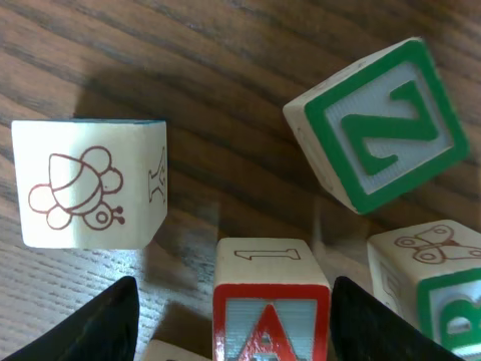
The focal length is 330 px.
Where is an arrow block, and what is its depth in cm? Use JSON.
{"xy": [271, 282], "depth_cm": 8.0}
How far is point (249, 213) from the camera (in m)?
0.11
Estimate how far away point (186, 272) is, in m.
0.11
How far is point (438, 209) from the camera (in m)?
0.11
